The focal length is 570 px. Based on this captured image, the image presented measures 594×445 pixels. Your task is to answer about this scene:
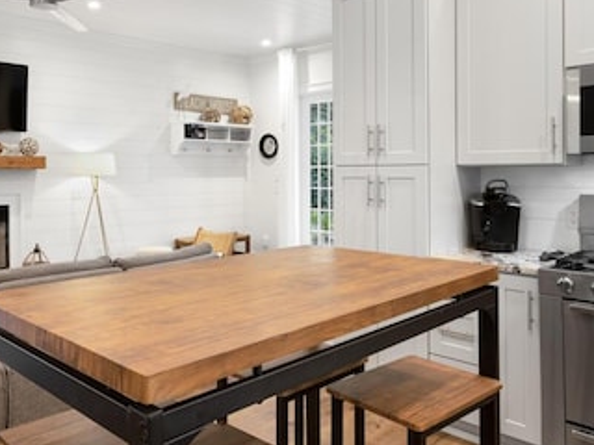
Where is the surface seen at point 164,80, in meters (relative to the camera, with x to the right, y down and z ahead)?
(-1.62, -1.73, 6.69)

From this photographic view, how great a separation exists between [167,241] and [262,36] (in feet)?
8.82

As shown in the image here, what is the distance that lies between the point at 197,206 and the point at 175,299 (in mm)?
5956

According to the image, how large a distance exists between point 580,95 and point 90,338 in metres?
2.53

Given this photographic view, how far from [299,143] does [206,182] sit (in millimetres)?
1282

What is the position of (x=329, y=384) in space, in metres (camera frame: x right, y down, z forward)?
(0.09, 0.50, 1.88)

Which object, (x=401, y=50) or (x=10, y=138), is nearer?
(x=401, y=50)

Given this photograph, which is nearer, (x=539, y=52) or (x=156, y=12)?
(x=539, y=52)

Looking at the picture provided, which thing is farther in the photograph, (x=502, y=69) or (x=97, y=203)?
(x=97, y=203)

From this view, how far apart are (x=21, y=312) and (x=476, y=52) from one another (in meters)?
2.60

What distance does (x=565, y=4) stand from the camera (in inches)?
107

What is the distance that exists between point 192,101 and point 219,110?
17.6 inches

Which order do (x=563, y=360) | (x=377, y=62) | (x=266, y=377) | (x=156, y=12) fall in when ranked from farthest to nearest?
(x=156, y=12) > (x=377, y=62) > (x=563, y=360) > (x=266, y=377)

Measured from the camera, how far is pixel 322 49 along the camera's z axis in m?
6.76

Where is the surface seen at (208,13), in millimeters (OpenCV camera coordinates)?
(-875, -2063, 5424)

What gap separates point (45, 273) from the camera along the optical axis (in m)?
2.99

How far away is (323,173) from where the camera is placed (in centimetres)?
704

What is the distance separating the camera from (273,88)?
289 inches

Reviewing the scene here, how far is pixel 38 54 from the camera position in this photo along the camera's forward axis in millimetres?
5532

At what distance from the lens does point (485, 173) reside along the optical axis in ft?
10.8

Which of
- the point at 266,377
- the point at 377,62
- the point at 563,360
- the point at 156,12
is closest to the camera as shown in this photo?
the point at 266,377

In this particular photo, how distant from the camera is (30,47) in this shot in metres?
5.47

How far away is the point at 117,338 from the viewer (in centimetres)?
99
